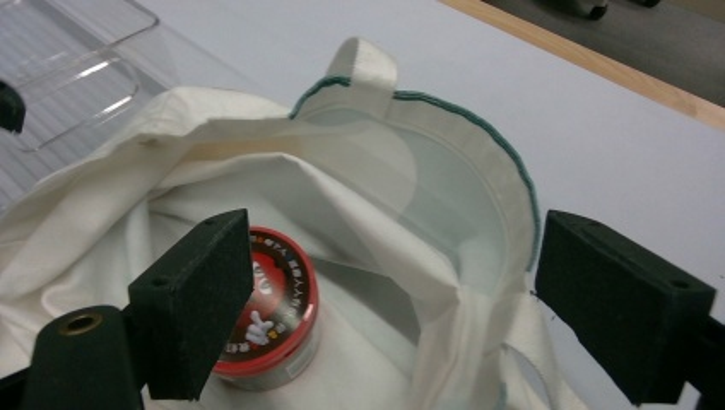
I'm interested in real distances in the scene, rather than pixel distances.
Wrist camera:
### How far from the spot at pixel x=153, y=152 is the spot at pixel x=633, y=77?
49.1 cm

### Estimate depth: the spot at pixel x=648, y=340.
6.3 cm

### Depth reading at the spot at pixel x=529, y=154?
31.6 cm

### As seen in the photo, which lies farther from the camera: the spot at pixel x=146, y=40 or the spot at pixel x=633, y=77?
the spot at pixel x=633, y=77

### Distance of the spot at pixel x=153, y=152 from the lens?
20.5 cm

### Seen from the camera, which is farther off, the spot at pixel x=426, y=279 or the spot at pixel x=568, y=282?
the spot at pixel x=426, y=279

### How distant is the spot at pixel x=146, y=40 from the spot at pixel x=529, y=154?
37.4 cm

### Please give distance of the spot at pixel x=568, y=282 from the spot at pixel x=426, y=279.
10.9 cm

